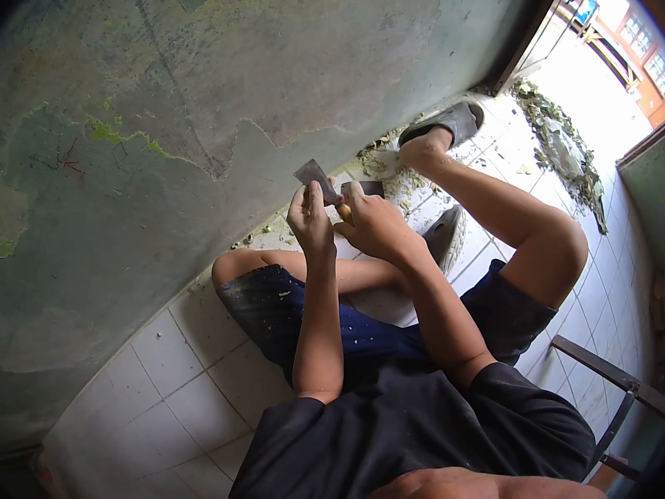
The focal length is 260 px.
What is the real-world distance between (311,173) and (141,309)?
1.874 feet

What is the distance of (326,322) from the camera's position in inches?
15.77

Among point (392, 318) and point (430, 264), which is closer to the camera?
point (430, 264)

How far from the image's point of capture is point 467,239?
645 millimetres

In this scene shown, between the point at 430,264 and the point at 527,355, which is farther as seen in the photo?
the point at 527,355

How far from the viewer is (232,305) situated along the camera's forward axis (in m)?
0.477

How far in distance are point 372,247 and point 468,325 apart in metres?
0.191

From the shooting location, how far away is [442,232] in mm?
564

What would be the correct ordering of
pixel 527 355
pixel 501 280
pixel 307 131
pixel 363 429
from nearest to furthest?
1. pixel 363 429
2. pixel 501 280
3. pixel 307 131
4. pixel 527 355

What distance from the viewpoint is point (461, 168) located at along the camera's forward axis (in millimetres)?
491

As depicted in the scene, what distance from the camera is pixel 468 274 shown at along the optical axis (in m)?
0.631

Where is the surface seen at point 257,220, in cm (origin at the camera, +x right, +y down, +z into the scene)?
(-18.9, -7.3, 62.5)

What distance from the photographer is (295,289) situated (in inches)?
19.61

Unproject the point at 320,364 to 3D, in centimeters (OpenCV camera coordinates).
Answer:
(-1.9, 19.0, 39.2)

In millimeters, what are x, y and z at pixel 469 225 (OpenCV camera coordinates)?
(388, -68, 647)

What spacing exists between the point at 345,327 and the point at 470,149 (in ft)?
2.204

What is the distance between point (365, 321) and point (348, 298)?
10.7cm

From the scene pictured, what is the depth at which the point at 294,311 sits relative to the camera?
1.581 ft

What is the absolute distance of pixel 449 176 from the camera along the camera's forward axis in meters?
0.508

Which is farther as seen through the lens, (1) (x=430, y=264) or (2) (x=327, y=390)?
(2) (x=327, y=390)

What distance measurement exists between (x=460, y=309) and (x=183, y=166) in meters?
0.453

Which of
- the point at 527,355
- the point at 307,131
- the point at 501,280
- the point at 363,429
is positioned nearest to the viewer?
the point at 363,429

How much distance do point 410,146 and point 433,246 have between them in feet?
0.876
